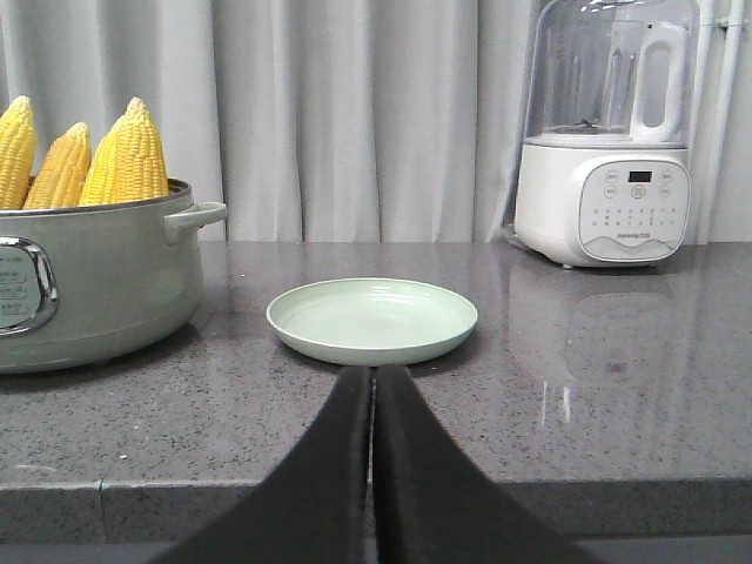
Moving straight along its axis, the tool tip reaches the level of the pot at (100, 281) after 0.309 meters.
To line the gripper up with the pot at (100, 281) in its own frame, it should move 0.203 meters left and 0.100 meters down.
